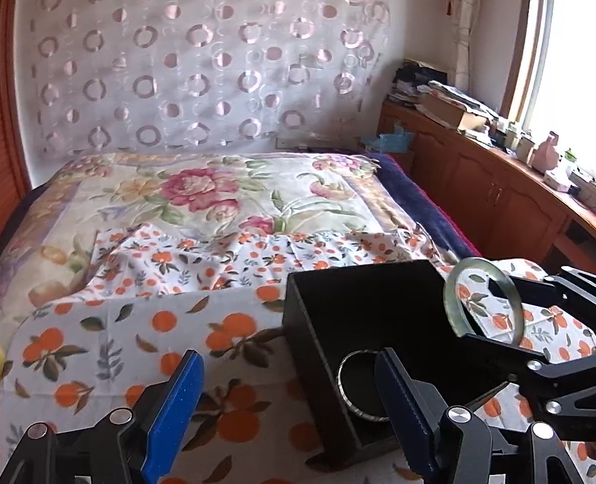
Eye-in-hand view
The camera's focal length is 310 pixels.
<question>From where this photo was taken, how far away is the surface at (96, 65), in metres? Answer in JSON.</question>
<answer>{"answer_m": 1.321}</answer>
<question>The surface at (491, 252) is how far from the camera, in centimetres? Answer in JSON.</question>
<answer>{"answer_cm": 135.1}</answer>
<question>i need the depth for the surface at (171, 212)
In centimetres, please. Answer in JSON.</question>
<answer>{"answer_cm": 86.9}</answer>
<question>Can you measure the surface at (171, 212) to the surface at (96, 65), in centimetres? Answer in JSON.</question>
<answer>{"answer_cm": 134.2}</answer>
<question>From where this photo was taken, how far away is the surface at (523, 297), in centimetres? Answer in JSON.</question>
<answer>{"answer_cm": 17.8}</answer>
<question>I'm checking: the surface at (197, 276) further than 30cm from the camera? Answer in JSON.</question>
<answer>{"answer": true}</answer>
